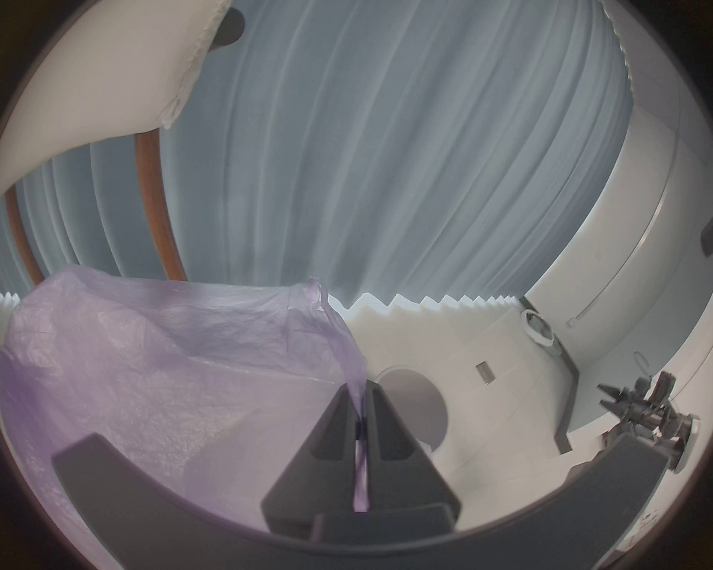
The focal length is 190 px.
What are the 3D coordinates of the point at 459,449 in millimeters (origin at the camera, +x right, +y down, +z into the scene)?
(375, 601, 512)

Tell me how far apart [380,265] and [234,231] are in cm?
53.8

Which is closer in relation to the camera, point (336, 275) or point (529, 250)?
point (336, 275)

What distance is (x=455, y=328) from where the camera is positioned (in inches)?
39.89

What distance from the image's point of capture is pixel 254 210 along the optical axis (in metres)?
0.426

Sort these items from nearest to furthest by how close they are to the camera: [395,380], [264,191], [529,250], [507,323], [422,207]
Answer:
1. [264,191]
2. [395,380]
3. [422,207]
4. [529,250]
5. [507,323]

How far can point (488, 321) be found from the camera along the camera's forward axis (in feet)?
3.929

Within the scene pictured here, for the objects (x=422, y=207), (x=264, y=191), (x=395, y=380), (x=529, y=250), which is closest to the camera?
(x=264, y=191)

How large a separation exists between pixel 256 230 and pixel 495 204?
34.45 inches

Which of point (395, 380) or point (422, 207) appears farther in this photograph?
point (422, 207)

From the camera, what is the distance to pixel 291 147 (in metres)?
0.383

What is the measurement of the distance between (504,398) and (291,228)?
1236 mm

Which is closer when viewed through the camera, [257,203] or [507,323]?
[257,203]

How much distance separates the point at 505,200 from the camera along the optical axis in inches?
25.60

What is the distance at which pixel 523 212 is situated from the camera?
0.747 meters

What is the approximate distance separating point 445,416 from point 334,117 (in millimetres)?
750

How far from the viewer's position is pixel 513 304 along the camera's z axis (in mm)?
1568

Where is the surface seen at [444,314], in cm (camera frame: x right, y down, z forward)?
(52.2, 17.4, 106.7)

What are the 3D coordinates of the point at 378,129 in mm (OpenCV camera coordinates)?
(57, -406, 413)

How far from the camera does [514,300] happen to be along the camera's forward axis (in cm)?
165.0

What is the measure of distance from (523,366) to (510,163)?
1.233m

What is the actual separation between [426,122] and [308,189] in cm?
35.7

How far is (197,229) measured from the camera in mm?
399
